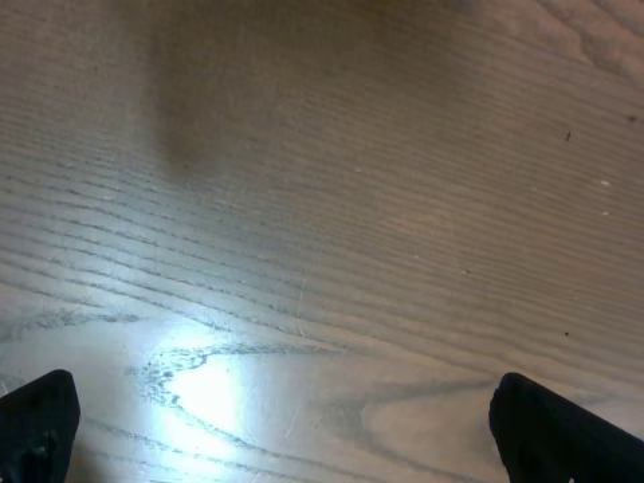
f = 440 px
<question>Which one is more distant from the lens: the surface at (362, 179) or the surface at (252, 51)?</question>
<answer>the surface at (362, 179)</answer>
<question>What's the depth to the surface at (82, 199)?</question>
<answer>approx. 19.1 cm</answer>
<question>depth from camera for the surface at (67, 165)</question>
<answer>approx. 18.5 cm</answer>
<question>What's the camera's distance to the surface at (142, 262)?</question>
<answer>approx. 20.5 cm</answer>
<question>Let me check the distance from the surface at (362, 179) to the surface at (565, 407).</question>
<answer>approx. 15.8 cm</answer>
<question>How far from the camera would you say the surface at (565, 407) is?</question>
<answer>approx. 7.9 cm</answer>
<question>Calculate the distance from the surface at (67, 165) to the surface at (142, 262).</question>
<answer>approx. 5.5 cm</answer>
<question>If you stretched a string from the surface at (82, 199) straight to the surface at (171, 152), how long would it be?</question>
<answer>approx. 4.6 cm</answer>
